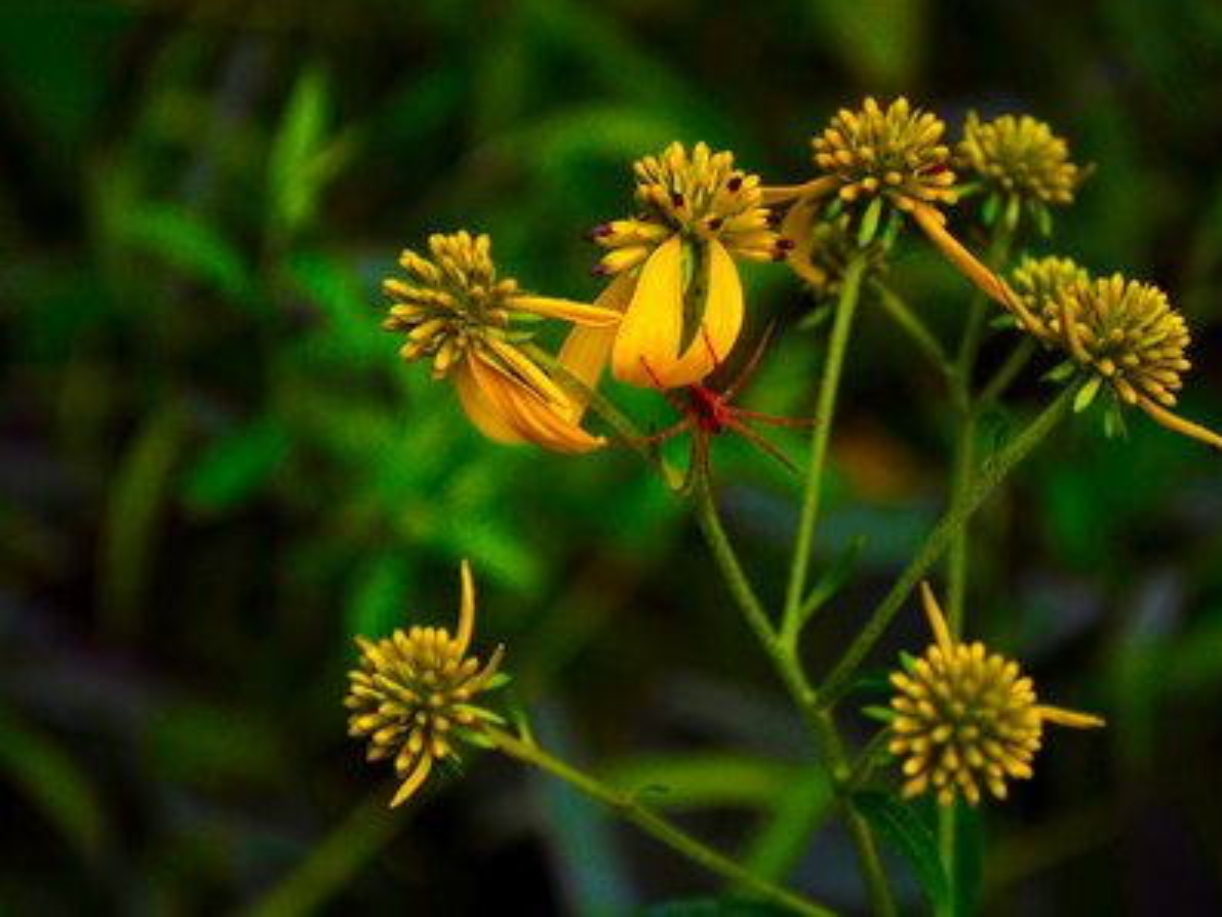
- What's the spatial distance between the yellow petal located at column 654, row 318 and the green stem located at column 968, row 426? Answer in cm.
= 6.1
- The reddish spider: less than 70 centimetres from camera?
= yes
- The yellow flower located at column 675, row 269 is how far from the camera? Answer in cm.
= 30.3
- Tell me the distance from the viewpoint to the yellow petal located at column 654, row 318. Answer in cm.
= 29.6
